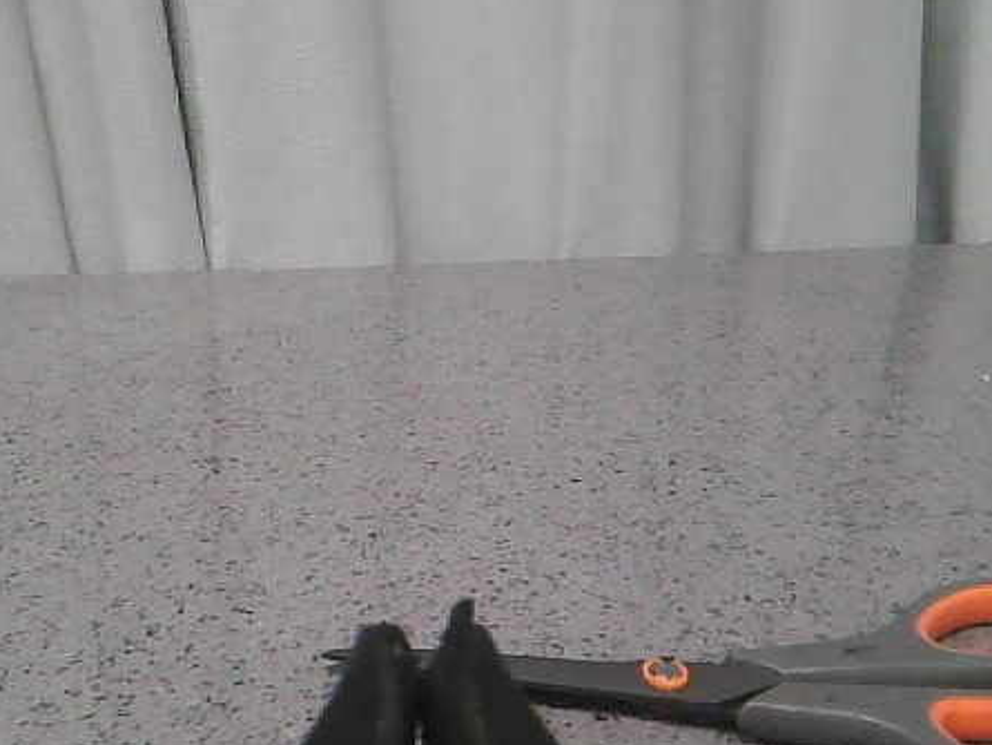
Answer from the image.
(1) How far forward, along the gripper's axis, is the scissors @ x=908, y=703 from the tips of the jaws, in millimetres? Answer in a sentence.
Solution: Only counting the approach direction, the scissors @ x=908, y=703 is forward of the fingertip plane by 100mm.
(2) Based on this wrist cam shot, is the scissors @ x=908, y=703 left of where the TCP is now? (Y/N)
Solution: N
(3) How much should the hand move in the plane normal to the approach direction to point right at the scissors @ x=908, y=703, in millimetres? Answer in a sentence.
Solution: To center the scissors @ x=908, y=703 on the tool axis, the gripper moves 106mm right and 74mm down.
